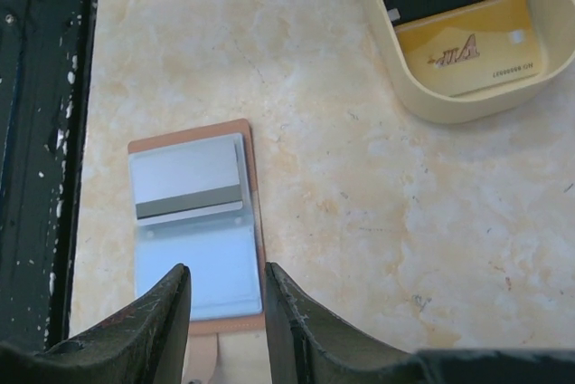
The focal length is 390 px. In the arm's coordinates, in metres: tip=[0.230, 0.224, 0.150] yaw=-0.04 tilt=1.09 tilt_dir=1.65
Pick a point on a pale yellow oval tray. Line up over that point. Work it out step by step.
Pale yellow oval tray: pixel (483, 99)
Going straight down, the gripper lands at: (271, 288)
Gap right in the image: about 0.135 m
Gap up in the image: about 0.108 m
Image right, in the arm's axes = (cos(yaw), sin(yaw)) = (cos(-0.04), sin(-0.04)) = (0.999, -0.040)
Image up, in the arm's axes = (-sin(yaw), cos(yaw)) = (0.040, 0.999)
Move = gap right * image right + gap up * image up = 0.135 * (0.999, -0.040) + 0.108 * (0.040, 0.999) = (0.139, 0.102) m
Goal = tip + move = (0.230, 0.224) + (0.139, 0.102) = (0.369, 0.326) m
Length of the move = sqrt(0.139^2 + 0.102^2) = 0.172 m
Lined up to begin with (within 0.02 m)? 0.172 >= 0.02, so no
